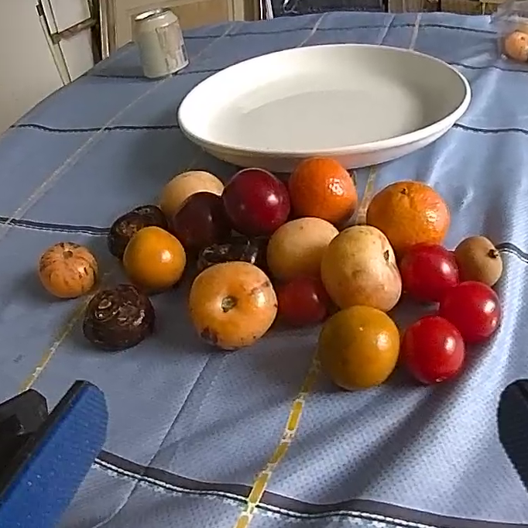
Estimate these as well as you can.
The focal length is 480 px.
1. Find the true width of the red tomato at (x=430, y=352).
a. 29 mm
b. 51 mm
a.
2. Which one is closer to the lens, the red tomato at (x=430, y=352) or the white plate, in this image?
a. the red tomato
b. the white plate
a.
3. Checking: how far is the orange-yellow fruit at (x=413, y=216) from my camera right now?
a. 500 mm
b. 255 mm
b.
